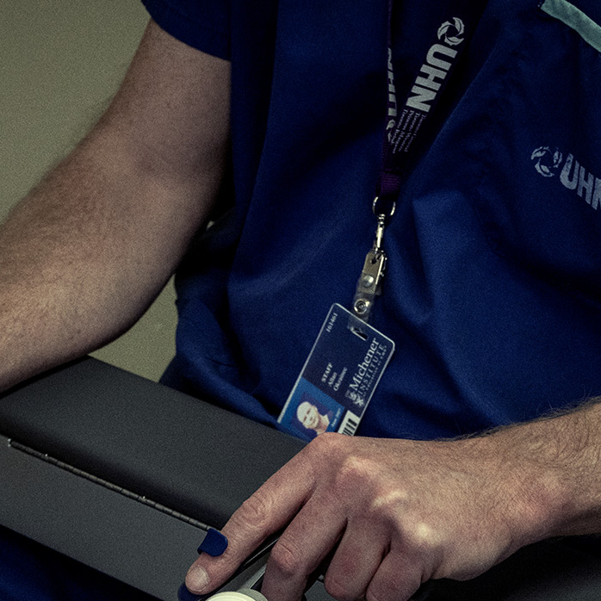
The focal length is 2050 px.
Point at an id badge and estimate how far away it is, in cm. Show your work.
Location: (337, 377)
Opposite edges: (303, 438), (366, 325)
Size in pixels = √((366 − 303)² + (438 − 325)²) = 129 px
True size ≈ 7.0 cm
Depth = focal length × true size ÷ size in pixels = 2050 × 7.0 ÷ 129 = 111.2 cm
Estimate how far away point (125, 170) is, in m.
1.216
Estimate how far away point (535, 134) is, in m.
1.042
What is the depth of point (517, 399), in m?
1.073
